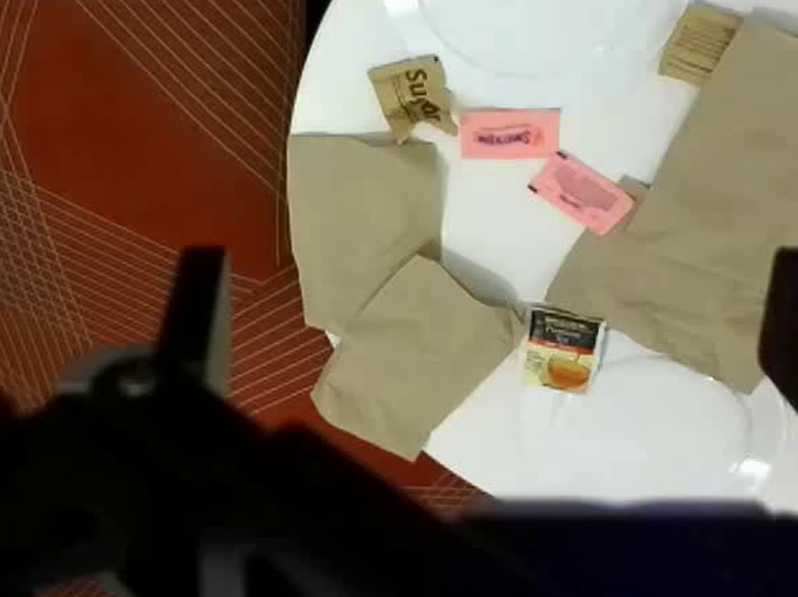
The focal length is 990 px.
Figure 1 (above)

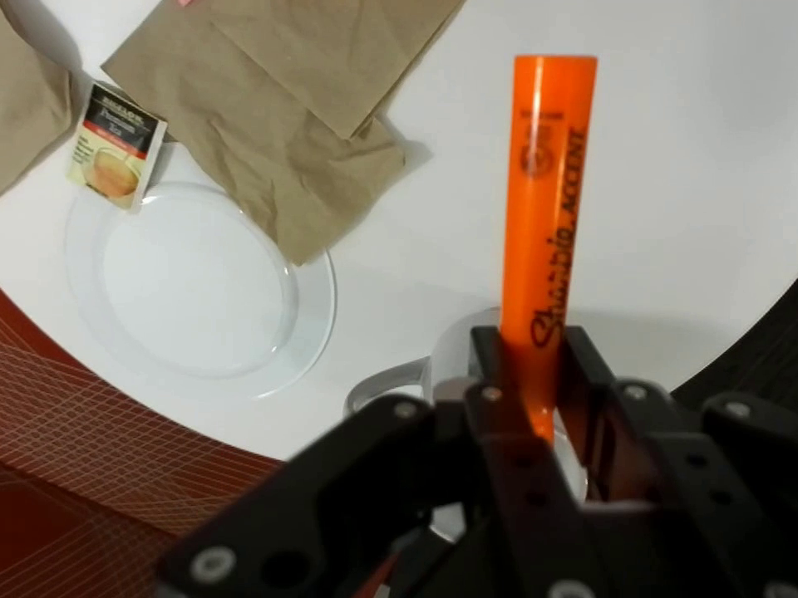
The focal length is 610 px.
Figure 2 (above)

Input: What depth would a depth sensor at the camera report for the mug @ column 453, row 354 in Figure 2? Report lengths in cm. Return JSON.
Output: {"answer_cm": 34.2}
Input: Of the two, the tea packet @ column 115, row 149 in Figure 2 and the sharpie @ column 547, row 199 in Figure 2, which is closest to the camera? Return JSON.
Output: {"answer": "sharpie"}
